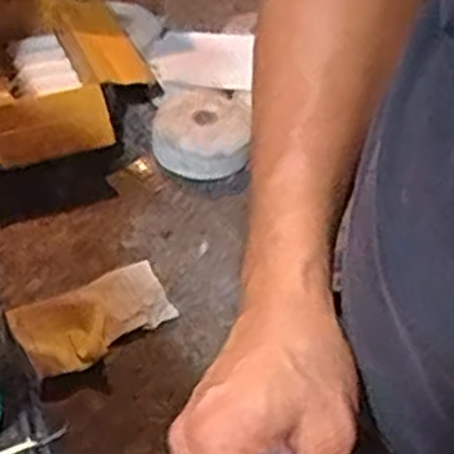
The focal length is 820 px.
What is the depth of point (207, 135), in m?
1.788
